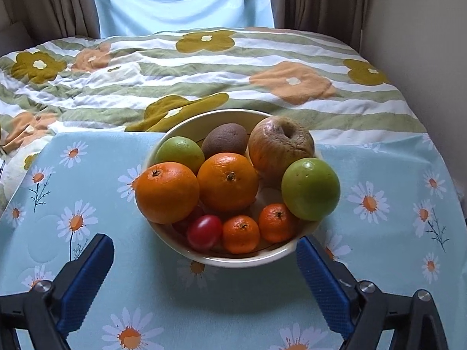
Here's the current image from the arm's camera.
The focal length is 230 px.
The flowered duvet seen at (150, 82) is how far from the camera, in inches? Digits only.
31.3
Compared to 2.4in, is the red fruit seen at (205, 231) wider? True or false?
false
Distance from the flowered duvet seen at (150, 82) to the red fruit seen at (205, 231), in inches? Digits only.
29.1
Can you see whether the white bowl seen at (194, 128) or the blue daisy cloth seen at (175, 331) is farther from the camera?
white bowl
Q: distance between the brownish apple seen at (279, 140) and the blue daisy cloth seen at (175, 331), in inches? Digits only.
8.0
